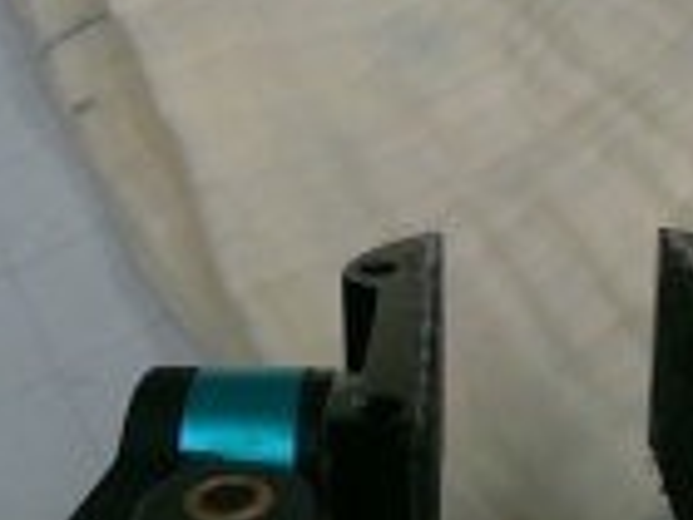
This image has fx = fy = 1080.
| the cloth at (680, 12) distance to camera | 17.6 cm |
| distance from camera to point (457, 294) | 14.8 cm |
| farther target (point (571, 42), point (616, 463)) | point (571, 42) |
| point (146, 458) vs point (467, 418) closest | point (146, 458) |
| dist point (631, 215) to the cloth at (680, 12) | 4.4 cm |
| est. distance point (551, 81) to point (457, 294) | 4.3 cm |
